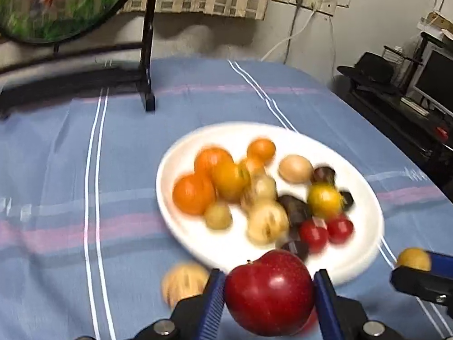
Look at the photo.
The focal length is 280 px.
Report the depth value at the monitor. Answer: 116.2 cm.
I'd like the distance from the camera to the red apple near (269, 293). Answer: 10.2 cm.
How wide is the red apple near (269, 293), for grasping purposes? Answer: 3.7 cm.
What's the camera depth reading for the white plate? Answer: 26.5 cm.
